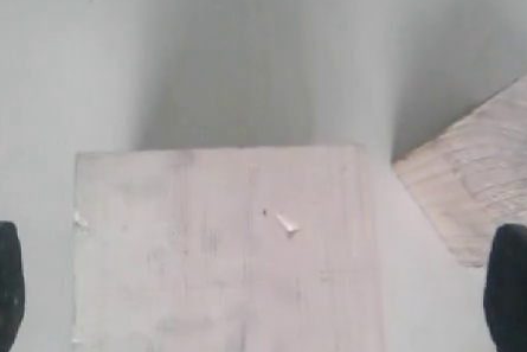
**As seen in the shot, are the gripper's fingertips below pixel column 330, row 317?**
No.

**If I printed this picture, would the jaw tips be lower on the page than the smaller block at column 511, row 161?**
Yes.

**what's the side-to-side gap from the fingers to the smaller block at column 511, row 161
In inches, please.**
Right: 3.4in.

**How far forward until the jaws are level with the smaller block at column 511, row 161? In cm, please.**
Approx. 7.1cm.

